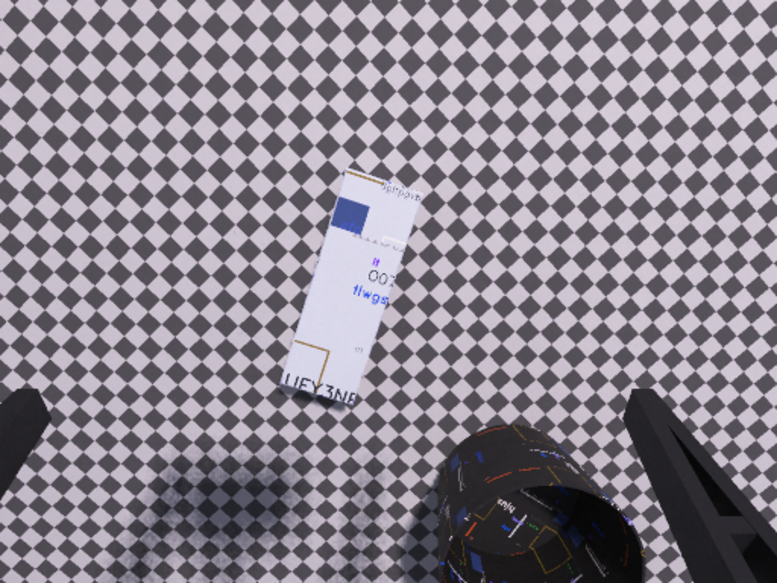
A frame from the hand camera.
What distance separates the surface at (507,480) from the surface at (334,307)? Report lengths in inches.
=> 5.0
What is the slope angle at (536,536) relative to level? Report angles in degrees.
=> 1
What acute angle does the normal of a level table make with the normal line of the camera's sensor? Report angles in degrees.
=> 12
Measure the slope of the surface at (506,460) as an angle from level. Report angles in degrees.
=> 85
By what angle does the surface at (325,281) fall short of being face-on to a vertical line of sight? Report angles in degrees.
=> 0
